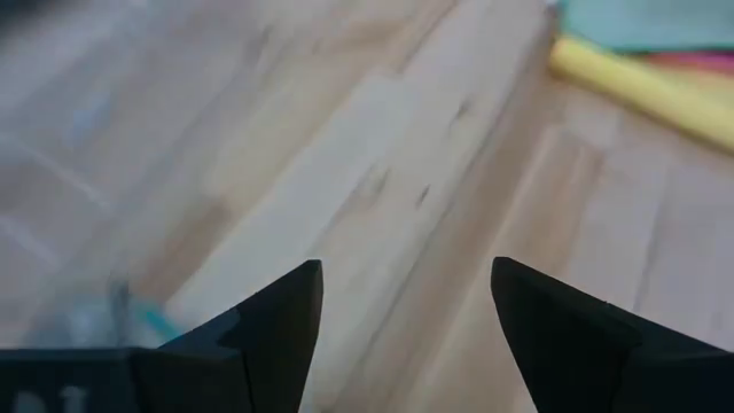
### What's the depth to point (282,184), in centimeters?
22.8 cm

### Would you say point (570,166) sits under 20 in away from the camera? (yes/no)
yes

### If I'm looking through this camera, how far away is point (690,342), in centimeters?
5.9 cm

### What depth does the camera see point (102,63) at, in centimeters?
25.5 cm

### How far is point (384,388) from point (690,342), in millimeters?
149 mm

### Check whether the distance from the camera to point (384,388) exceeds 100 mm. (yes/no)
yes

